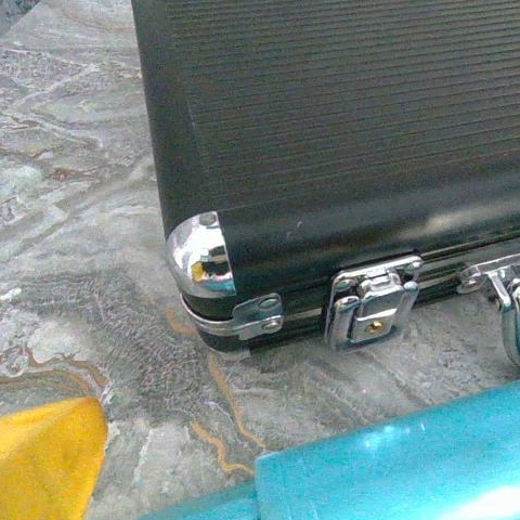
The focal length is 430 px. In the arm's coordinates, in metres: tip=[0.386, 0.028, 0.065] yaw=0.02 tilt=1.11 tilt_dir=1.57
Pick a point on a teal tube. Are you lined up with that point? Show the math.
Teal tube: pixel (454, 460)
Where the gripper would land if lowered straight down: (312, 445)
Gap right in the image ≈ 0.035 m
Gap up in the image ≈ -0.005 m
Image right, in the arm's axes = (cos(yaw), sin(yaw)) = (cos(0.02), sin(0.02)) = (1.000, 0.020)
Image up, in the arm's axes = (-sin(yaw), cos(yaw)) = (-0.020, 1.000)
Move = gap right × image right + gap up × image up = 0.035 × (1.000, 0.020) + (-0.005) × (-0.020, 1.000) = (0.035, -0.004) m
Target = tip + move = (0.386, 0.028) + (0.035, -0.004) = (0.421, 0.024) m
Length of the move = √(0.035² + (-0.004)²) = 0.035 m
Lined up (within 0.02 m)? 0.035 ≥ 0.02, so no
